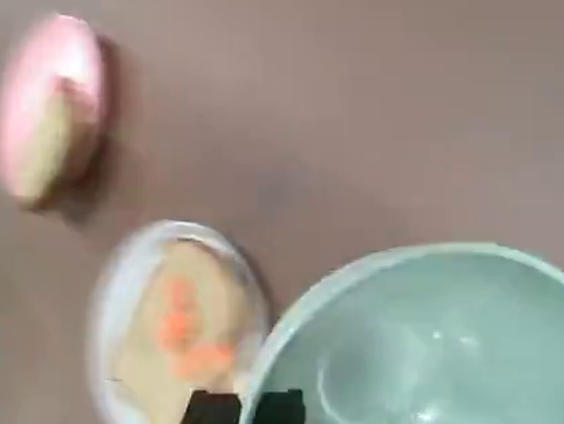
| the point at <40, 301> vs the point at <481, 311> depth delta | 39.1 cm |
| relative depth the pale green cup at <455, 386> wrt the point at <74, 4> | -43.9 cm |
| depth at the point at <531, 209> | 26.8 cm |
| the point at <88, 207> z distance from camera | 52.6 cm |
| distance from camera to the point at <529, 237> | 26.6 cm |
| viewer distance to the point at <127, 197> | 48.5 cm |
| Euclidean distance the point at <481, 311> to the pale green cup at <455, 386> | 3.0 cm |
